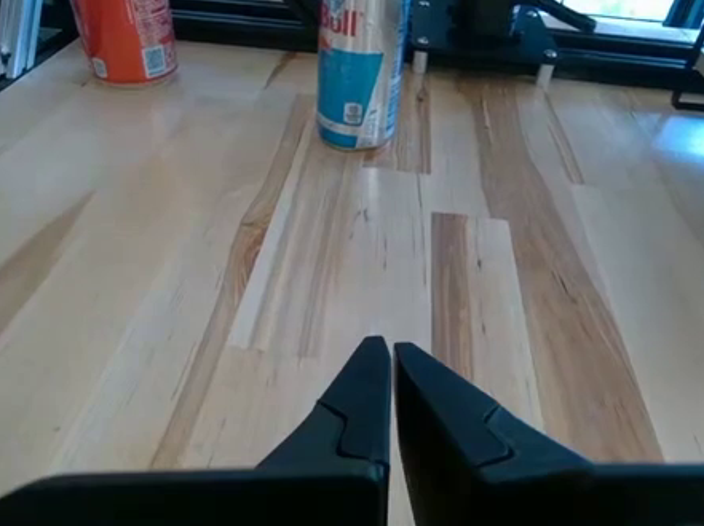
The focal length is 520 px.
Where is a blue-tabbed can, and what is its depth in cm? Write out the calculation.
Position in the image: (363, 31)
Edge pixels: (319, 63), (400, 68)
Span in pixels = sqrt((400 - 319)^2 + (68 - 63)^2) = 81 px
Physical span ≈ 4.9 cm
Distance from the camera = focal length * physical span / span in pixels = 520 * 4.9 / 81 = 31.5 cm
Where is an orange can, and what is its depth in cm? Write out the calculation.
Position in the image: (122, 10)
Edge pixels: (82, 36), (171, 27)
Span in pixels = sqrt((171 - 82)^2 + (36 - 27)^2) = 89 px
Physical span ≈ 6.2 cm
Distance from the camera = focal length * physical span / span in pixels = 520 * 6.2 / 89 = 36.2 cm
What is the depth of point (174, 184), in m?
0.305
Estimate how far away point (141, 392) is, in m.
0.201
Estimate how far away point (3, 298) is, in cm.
23.1
